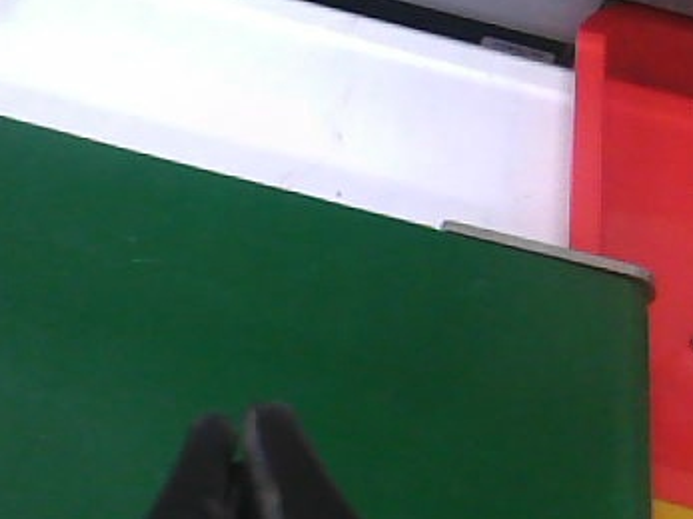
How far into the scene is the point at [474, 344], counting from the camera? 335 mm
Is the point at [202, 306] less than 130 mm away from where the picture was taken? Nope
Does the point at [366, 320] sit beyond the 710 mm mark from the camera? Nope
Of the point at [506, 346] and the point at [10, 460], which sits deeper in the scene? The point at [506, 346]
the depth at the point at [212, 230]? 335 mm
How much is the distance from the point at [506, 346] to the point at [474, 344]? 11 mm
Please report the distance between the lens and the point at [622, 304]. 357 mm
